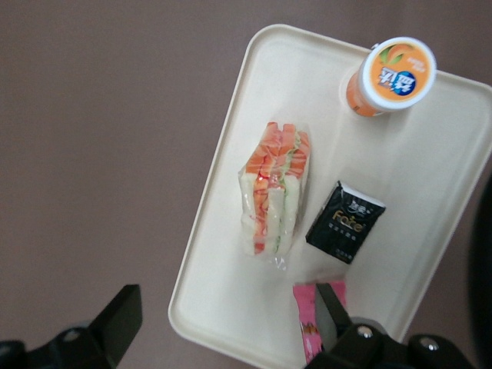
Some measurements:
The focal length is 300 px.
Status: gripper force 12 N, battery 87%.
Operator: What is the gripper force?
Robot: The gripper force is 12 N.
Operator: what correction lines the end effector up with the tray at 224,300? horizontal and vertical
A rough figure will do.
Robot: Left 2 cm, then down 12 cm.
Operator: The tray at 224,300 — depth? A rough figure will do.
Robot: Approximately 36 cm.
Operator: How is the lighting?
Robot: The lighting is fairly dim and soft.
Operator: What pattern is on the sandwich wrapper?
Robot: Striped
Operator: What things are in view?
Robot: Tray, wrapped sandwich, black packet, pink packet, orange-lidded container, gripper fingers
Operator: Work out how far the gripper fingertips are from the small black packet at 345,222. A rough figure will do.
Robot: Approximately 18 cm.
